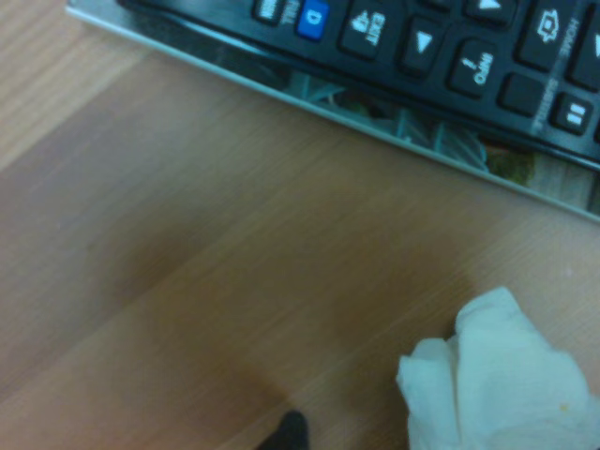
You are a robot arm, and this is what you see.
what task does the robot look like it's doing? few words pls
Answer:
picking up or tidying tabletop items
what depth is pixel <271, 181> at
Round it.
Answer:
Looks like 15 cm.
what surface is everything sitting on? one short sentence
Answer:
The things are on a brown wood-grain surface.
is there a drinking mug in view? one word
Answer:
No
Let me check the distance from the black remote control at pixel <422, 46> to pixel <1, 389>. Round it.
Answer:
Roughly 14 cm.
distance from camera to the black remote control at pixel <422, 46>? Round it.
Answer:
It's 14 cm away.
